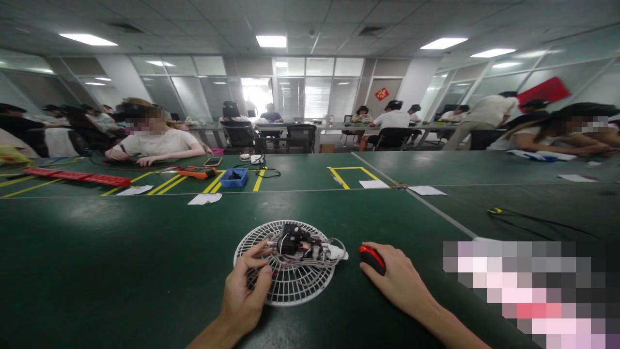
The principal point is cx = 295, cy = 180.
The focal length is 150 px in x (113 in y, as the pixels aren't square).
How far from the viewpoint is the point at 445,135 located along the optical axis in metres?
3.407

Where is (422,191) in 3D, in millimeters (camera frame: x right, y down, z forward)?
(512, 58, 617)

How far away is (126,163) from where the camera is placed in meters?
0.936

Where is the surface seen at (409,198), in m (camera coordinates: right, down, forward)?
(0.423, 0.089, 0.566)

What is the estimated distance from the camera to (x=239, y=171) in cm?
72.6

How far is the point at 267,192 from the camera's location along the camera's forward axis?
624mm

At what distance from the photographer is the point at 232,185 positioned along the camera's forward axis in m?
0.651

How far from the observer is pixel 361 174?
76.1cm

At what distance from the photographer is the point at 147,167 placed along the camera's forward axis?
0.914 m

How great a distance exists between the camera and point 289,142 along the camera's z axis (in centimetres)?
282.2

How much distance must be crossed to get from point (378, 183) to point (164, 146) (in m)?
1.464

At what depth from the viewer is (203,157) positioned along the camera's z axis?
1134 millimetres

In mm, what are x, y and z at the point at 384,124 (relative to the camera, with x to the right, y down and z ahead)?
(1340, -1119, 2286)
